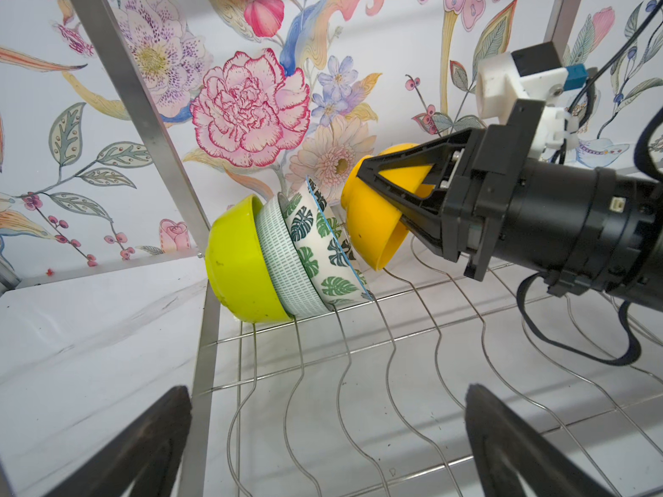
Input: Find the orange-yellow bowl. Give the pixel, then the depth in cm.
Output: [369, 227], 22.2 cm
